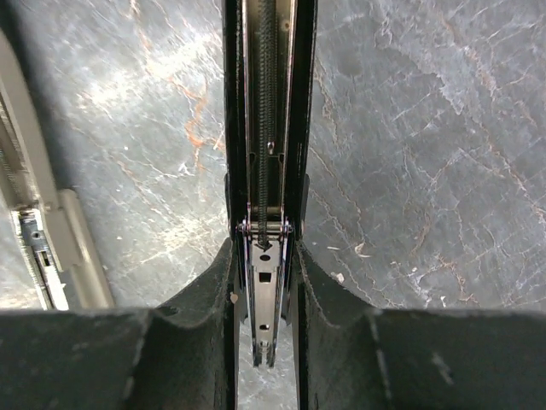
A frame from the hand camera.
Operator: closer one? point column 496, row 303 / point column 194, row 90
Answer in a sentence.
Robot: I'd say point column 194, row 90.
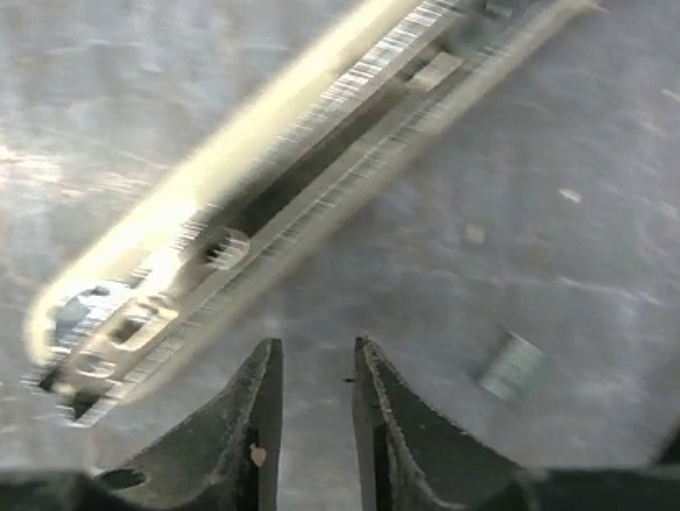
Operator: closer one? point column 163, row 36 / point column 669, row 428
Answer in a sentence.
Robot: I'd say point column 163, row 36.
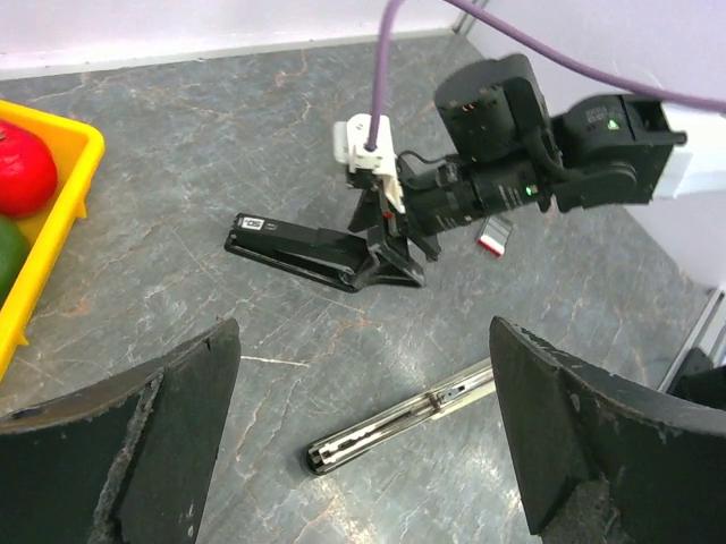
Operator: closer one? point column 433, row 73 / point column 159, row 283
Answer in a sentence.
Robot: I'd say point column 159, row 283.
